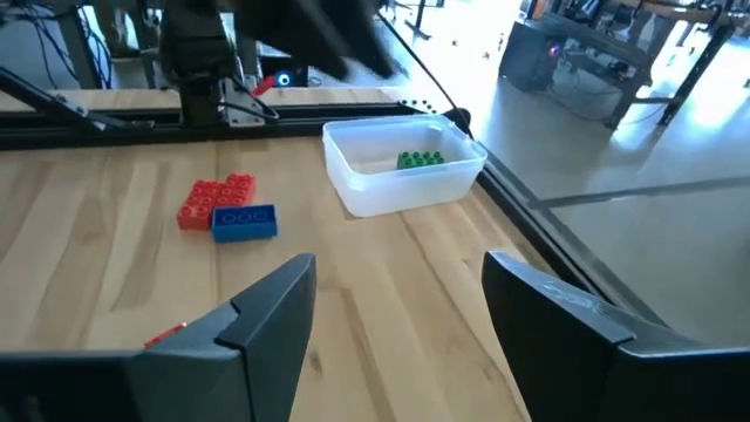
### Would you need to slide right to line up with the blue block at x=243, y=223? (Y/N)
N

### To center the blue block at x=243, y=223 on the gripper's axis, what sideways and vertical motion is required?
left 14.4 cm / down 9.7 cm

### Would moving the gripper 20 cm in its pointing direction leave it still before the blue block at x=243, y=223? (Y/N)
Y

